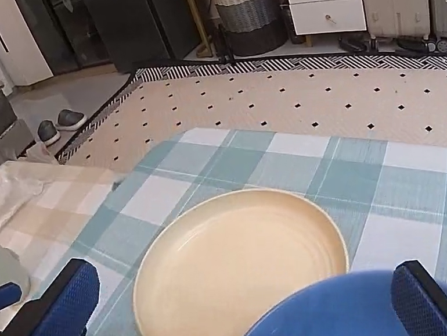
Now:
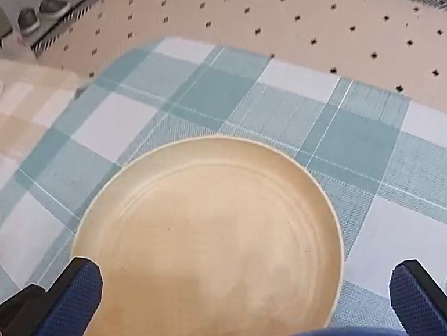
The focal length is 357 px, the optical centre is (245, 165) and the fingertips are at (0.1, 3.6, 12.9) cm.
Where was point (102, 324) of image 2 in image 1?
out of view
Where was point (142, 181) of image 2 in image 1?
[184, 234]
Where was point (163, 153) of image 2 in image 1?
[200, 210]
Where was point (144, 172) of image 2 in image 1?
[186, 226]
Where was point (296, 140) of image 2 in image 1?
[302, 187]
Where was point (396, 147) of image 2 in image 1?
[380, 177]
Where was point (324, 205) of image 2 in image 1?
[330, 226]
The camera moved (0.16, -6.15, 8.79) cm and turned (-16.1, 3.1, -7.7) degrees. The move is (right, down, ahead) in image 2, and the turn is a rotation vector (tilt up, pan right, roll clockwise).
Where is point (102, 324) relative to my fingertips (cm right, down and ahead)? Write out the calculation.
Match in image 1: out of view, so can't triangulate
Estimated depth ≈ 25.2 cm
Right of the camera ≈ -11.6 cm
Down from the camera ≈ 12.9 cm
From the fingertips = (right, down, depth) - fingertips = (-11.6, 12.9, 25.2) - (0.1, 3.6, 12.9) = (-11.7, 9.3, 12.3) cm
Is that point where the fingertips would close? no
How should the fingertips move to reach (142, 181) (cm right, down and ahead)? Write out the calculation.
Match in image 1: (184, 234)
Lens distortion: small
With the camera's turn undone = (184, 234) rotated by (16.1, -3.1, 7.7) degrees = (163, 123)
Parallax in y = 123 - 181 = -58 px
Pixels from centre = 123 - 165 = -42 px
Depth = (focal length * move down - pixels from centre * move ahead) / parallax = (357 * (-6.15) - (-42) * 8.79) / (-58) = (-2195.55 - (-369.18)) / (-58) = -1826.37 / (-58) = 31.5 cm
Right of the camera ≈ -9.4 cm
Down from the camera ≈ 1.5 cm
From the fingertips = (right, down, depth) - fingertips = (-9.4, 1.5, 31.5) - (0.1, 3.6, 12.9) = (-9.5, -2.1, 18.6) cm
Is that point where the fingertips would close? no
